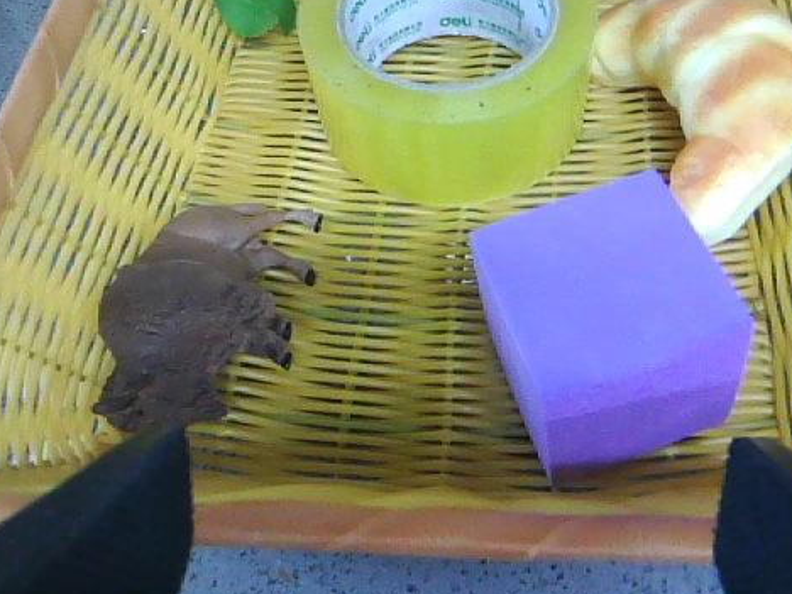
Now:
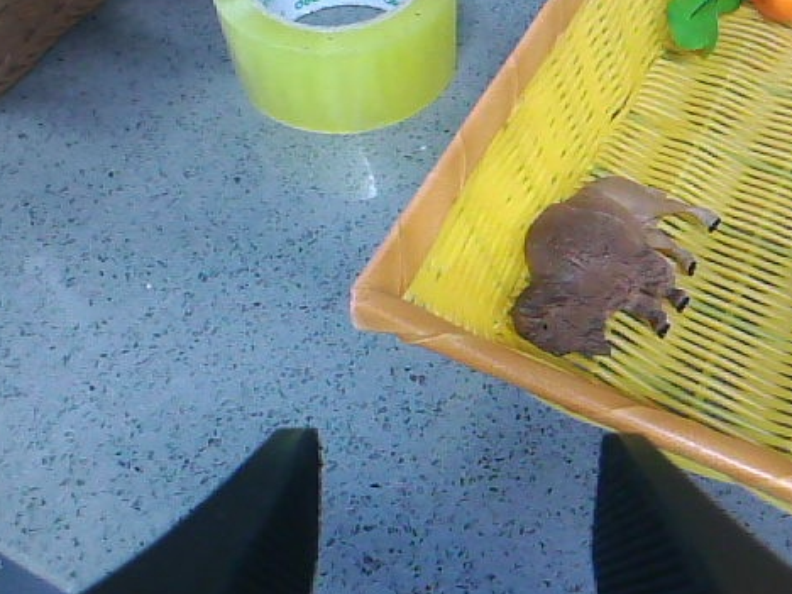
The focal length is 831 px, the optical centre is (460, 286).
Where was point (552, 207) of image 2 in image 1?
[122, 269]
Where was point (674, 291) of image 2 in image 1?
[274, 321]
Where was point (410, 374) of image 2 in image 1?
hidden
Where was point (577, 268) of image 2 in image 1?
[155, 336]
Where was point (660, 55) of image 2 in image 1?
[240, 45]
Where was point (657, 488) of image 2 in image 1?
on the gripper
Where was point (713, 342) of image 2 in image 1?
[351, 349]
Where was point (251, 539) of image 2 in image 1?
on the gripper
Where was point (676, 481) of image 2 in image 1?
on the gripper
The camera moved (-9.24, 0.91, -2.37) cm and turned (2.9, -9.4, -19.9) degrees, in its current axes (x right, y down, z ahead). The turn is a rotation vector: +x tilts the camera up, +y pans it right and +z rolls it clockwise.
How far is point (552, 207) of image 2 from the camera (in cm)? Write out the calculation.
Same point in image 1: (122, 269)
Lens distortion: small
With the camera's turn undone = (122, 269) rotated by (-2.9, 9.4, 19.9) degrees = (288, 225)
Disparity in x = 288 - 552 = -264 px
Pixels from centre = 288 - 460 = -172 px
Depth = (focal length * move right - pixels from centre * move ahead) / disparity = (831 * (-9.24) - (-172) * (-2.37)) / (-264) = (-7678.44 - 407.64) / (-264) = -8086.08 / (-264) = 30.6 cm
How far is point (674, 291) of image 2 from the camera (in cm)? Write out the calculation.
Same point in image 1: (274, 321)
Lens distortion: small
With the camera's turn undone = (274, 321) rotated by (-2.9, 9.4, 19.9) degrees = (403, 320)
Disparity in x = 403 - 674 = -271 px
Pixels from centre = 403 - 460 = -57 px
Depth = (focal length * move right - pixels from centre * move ahead) / disparity = (831 * (-9.24) - (-57) * (-2.37)) / (-271) = (-7678.44 - 135.09) / (-271) = -7813.53 / (-271) = 28.8 cm
